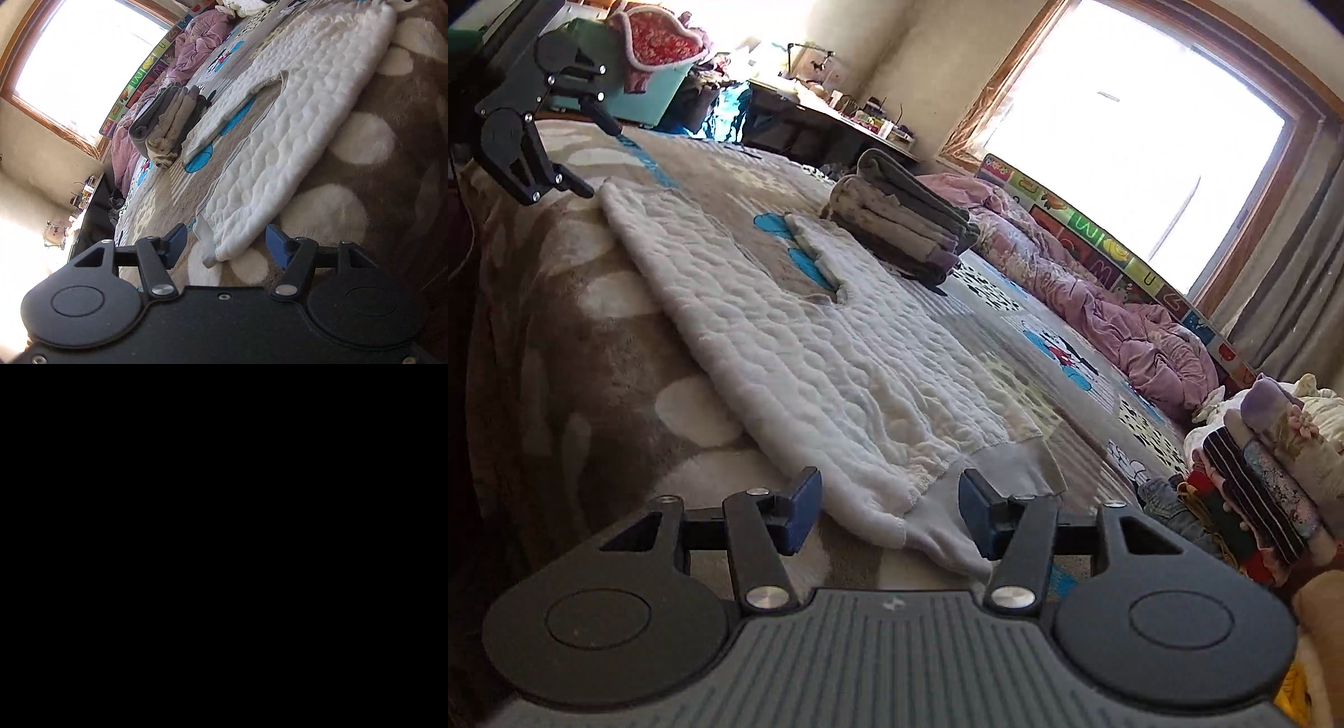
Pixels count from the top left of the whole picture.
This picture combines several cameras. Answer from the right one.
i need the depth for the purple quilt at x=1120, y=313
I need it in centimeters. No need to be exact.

Approx. 143 cm

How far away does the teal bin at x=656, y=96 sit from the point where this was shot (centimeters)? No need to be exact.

Approx. 92 cm

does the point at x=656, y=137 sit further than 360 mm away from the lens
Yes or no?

Yes

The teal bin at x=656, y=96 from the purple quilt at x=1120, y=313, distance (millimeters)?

Approx. 1814 mm

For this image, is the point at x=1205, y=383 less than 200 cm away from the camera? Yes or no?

Yes

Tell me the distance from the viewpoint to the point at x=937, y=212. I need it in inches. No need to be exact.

Approx. 26 in

